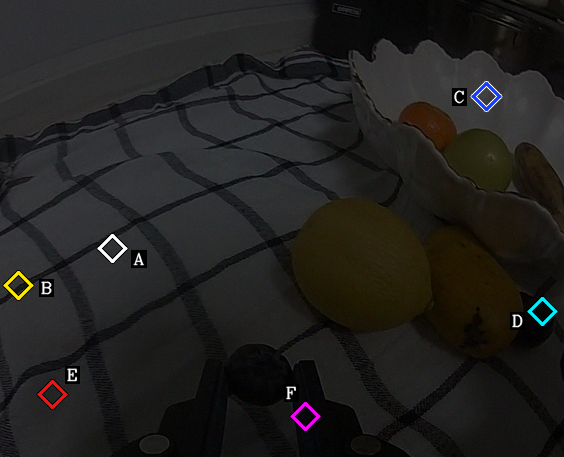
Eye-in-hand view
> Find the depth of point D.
0.161 m
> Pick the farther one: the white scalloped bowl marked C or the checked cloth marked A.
the white scalloped bowl
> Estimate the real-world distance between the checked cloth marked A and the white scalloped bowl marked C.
0.354 m
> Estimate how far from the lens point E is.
0.138 m
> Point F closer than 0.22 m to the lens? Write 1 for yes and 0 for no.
1
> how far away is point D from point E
0.234 m
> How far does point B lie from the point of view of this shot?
0.184 m
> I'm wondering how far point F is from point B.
0.183 m
